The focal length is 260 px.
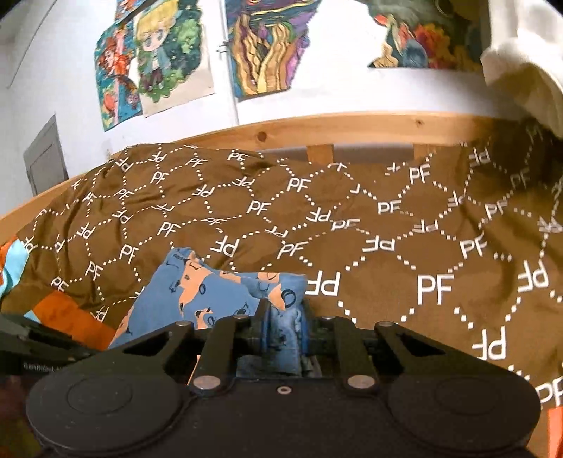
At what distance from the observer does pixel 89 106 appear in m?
0.669

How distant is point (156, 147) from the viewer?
46.7 centimetres

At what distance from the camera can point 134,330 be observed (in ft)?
0.595

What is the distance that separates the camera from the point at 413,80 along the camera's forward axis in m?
0.371

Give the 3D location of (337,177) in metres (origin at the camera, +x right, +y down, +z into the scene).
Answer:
(0.082, -0.105, 0.402)

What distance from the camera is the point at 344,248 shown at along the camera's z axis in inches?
10.44

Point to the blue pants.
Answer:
[211, 299]

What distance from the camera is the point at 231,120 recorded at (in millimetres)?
541

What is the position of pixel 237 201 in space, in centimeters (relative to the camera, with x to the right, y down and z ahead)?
(-7.7, -6.7, 41.2)

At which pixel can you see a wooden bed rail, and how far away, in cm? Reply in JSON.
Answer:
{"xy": [352, 129], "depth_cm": 40.4}

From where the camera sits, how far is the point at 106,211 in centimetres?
36.5

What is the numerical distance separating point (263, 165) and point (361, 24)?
341 millimetres

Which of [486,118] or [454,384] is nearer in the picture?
[454,384]

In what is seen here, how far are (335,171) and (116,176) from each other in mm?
404

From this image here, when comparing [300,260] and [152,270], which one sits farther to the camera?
[152,270]

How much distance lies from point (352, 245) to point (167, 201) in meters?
0.315

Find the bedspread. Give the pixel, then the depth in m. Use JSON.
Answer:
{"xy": [405, 247], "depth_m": 0.242}

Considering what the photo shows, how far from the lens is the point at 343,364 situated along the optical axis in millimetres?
63

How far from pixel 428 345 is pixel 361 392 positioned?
3.3 cm

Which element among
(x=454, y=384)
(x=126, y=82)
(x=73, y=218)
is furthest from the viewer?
(x=126, y=82)
